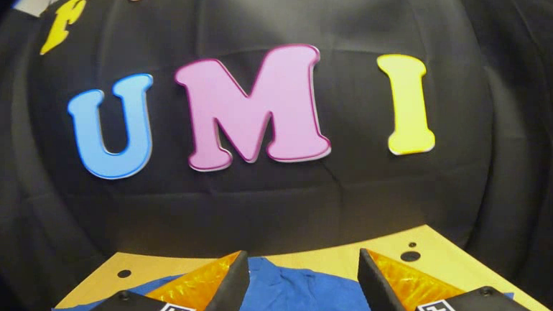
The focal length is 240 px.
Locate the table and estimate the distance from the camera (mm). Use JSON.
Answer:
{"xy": [462, 274], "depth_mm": 332}

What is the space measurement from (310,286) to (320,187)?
0.290 metres

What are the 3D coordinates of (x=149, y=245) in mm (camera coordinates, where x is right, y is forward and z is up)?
(-447, 652, -347)

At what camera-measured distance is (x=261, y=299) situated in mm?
422

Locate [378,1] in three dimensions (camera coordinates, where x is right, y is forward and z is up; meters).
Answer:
(0.292, 0.496, 0.533)

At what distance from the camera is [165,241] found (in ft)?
2.126

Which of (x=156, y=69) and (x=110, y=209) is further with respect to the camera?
(x=110, y=209)

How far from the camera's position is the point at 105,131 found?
55.7cm

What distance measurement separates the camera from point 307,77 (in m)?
0.534

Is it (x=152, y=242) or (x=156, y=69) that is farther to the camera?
(x=152, y=242)

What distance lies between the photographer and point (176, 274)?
55.0 centimetres

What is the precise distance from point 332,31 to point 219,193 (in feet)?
1.907

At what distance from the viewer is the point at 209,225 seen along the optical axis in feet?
2.065

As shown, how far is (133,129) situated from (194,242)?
16.69 inches

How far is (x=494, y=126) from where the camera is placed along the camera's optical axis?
525 mm

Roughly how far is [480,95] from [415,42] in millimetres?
324

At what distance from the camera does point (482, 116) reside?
0.542m
